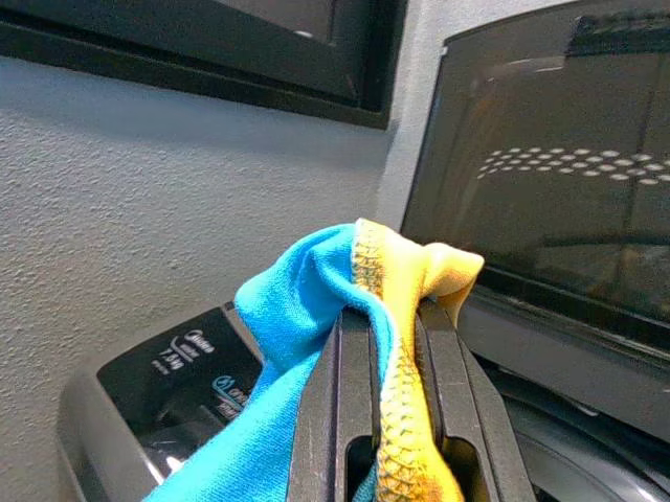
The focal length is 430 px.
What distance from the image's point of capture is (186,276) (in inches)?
19.30

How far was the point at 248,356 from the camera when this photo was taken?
0.288 meters

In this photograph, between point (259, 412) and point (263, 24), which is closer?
point (259, 412)

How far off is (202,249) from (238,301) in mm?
408

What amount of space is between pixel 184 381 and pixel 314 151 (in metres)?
0.397

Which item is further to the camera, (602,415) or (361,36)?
(361,36)

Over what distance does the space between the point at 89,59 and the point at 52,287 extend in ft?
0.674

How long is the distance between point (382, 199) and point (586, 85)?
1.240 ft

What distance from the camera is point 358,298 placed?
0.091 metres

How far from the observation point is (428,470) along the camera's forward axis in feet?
0.213

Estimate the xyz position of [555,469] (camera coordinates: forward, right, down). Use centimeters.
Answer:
(45.8, 23.6, 24.6)

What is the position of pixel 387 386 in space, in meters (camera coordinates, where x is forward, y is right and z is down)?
(0.074, 0.009, 0.025)

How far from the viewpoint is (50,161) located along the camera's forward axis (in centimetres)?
35.8

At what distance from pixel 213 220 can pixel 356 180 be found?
0.870ft

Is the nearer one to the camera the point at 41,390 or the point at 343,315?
the point at 343,315

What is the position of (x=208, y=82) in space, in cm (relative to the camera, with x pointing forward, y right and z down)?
(43.8, -13.5, -16.8)

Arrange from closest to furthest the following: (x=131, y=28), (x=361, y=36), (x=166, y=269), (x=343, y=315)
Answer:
1. (x=343, y=315)
2. (x=131, y=28)
3. (x=166, y=269)
4. (x=361, y=36)

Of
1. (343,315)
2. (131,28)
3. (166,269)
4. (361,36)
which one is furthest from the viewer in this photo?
(361,36)

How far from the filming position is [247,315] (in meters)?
0.108

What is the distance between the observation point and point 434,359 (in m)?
0.079

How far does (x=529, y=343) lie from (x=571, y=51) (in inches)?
11.38

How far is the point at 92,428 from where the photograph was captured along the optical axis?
246 mm

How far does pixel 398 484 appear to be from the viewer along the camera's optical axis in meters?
0.064
